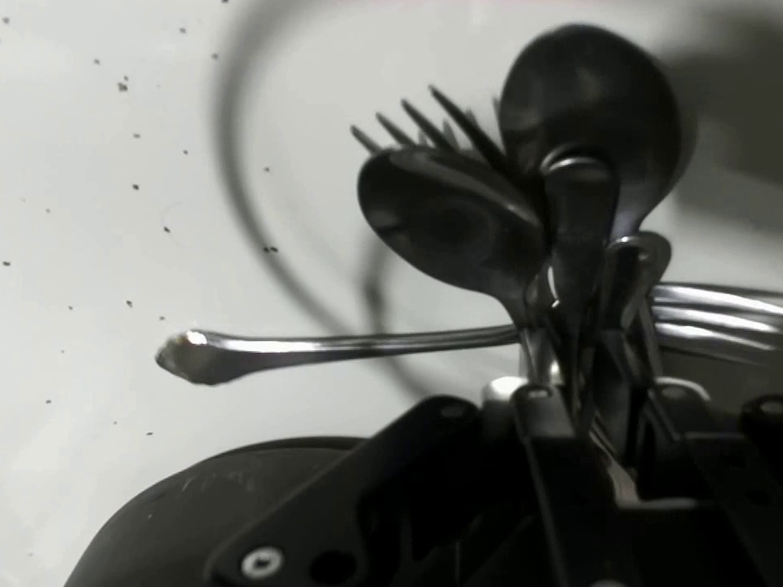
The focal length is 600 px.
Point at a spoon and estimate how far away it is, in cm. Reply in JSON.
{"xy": [446, 210], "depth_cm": 14.5}
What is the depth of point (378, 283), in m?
0.169
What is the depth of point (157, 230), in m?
0.160
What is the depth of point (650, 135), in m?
0.136
